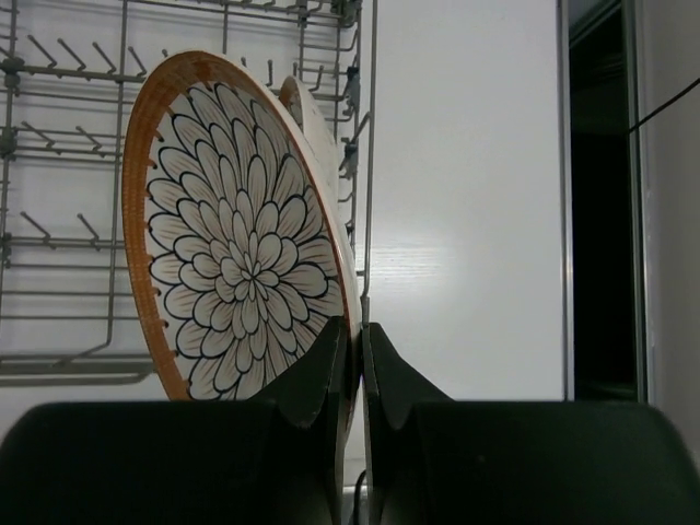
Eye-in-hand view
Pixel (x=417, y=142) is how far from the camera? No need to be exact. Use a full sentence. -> Measured from the camera, pixel (x=417, y=142) is 57 centimeters away.
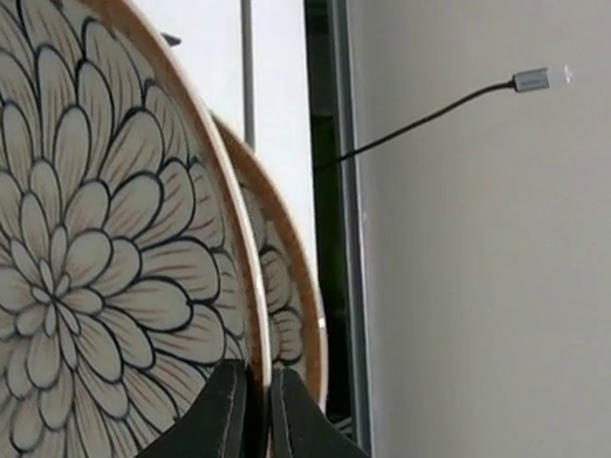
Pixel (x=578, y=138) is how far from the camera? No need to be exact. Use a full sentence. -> Measured from the camera, pixel (x=578, y=138) is 72 centimeters away.
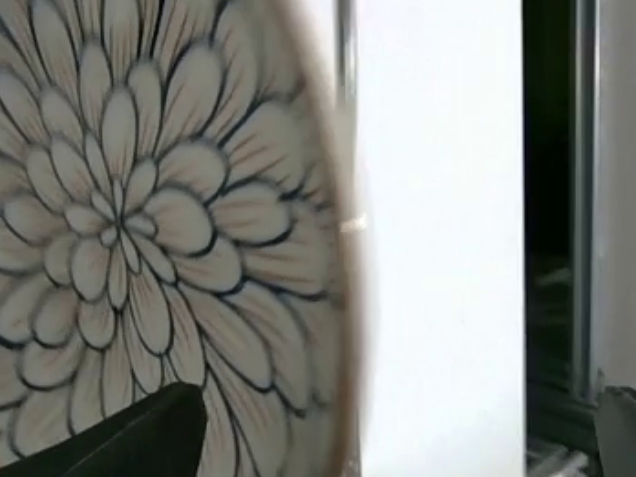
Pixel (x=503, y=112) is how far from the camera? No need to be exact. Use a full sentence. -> Measured from the camera, pixel (x=503, y=112) is 49 centimeters away.
